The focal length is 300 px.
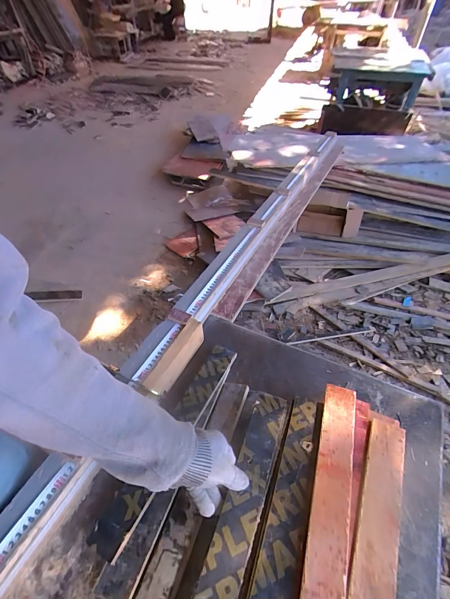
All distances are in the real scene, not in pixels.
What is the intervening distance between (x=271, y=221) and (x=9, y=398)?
0.85 metres

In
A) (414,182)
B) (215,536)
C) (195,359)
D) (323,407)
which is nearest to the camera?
(215,536)

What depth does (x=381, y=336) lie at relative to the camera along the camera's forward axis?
4.695 ft

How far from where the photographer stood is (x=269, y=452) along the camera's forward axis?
0.46 metres

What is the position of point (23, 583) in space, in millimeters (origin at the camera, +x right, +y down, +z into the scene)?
(-275, 388, 409)

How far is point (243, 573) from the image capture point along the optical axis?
370 millimetres

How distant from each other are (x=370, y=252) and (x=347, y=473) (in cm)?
152.6

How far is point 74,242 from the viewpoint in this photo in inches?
81.40

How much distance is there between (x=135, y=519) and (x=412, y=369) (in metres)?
1.28

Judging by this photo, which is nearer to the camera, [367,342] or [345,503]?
[345,503]

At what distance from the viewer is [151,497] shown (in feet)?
1.47

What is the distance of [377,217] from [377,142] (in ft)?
1.95

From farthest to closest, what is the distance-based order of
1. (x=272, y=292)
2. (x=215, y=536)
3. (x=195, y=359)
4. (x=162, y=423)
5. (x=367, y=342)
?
(x=272, y=292)
(x=367, y=342)
(x=195, y=359)
(x=215, y=536)
(x=162, y=423)

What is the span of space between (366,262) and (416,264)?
249 mm

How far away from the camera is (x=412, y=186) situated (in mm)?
1862

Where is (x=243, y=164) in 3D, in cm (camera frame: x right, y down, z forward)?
(11.3, -84.7, 187.4)

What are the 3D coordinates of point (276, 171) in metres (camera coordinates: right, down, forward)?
(0.326, -0.814, 1.911)

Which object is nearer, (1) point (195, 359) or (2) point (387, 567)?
(2) point (387, 567)

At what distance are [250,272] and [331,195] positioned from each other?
124.3cm

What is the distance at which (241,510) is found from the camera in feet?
1.33

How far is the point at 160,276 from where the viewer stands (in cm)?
189.6

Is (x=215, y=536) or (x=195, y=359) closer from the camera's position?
(x=215, y=536)

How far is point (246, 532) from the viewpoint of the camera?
0.39 m
